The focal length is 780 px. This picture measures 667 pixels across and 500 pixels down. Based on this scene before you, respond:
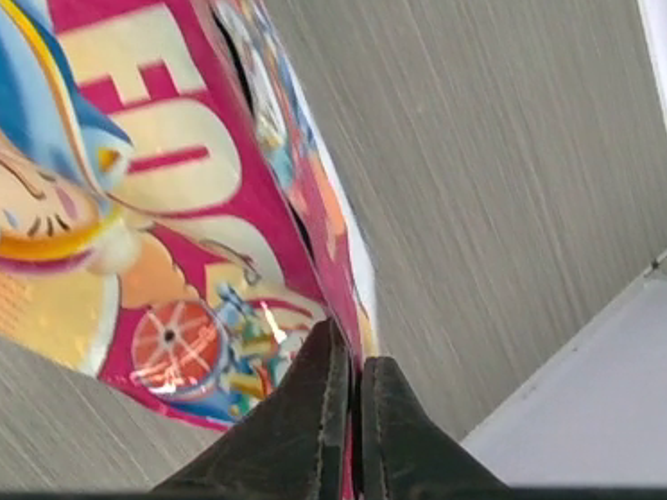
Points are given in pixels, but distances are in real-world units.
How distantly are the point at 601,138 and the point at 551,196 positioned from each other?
67mm

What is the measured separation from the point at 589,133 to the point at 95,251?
486 mm

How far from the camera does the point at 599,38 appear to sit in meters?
0.57

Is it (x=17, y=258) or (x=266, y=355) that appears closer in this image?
(x=266, y=355)

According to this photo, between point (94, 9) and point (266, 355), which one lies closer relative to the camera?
point (94, 9)

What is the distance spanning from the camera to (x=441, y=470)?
8.5 cm

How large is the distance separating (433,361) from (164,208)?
1.332 feet

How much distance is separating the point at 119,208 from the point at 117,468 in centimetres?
30.5

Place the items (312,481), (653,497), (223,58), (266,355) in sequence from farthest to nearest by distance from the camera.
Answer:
1. (266,355)
2. (223,58)
3. (312,481)
4. (653,497)

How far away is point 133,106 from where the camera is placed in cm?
15.0

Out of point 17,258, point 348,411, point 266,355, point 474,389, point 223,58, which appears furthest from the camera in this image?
point 474,389

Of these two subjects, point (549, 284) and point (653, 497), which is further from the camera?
point (549, 284)

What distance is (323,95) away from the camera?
458 millimetres

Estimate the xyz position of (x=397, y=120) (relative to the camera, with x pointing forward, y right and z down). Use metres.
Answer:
(0.489, 0.041, -0.081)

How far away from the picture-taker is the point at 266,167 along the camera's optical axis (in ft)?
0.48

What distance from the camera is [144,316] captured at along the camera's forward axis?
17.9cm

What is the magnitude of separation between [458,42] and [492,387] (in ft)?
0.84

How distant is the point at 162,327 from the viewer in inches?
7.02

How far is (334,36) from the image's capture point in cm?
45.4

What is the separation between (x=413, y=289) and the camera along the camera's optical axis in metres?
0.52

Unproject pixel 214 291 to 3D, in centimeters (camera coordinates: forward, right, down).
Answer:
(16.9, -2.5, 0.9)

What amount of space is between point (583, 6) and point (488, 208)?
0.16m

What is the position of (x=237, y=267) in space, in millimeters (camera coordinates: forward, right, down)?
(162, -20, 4)
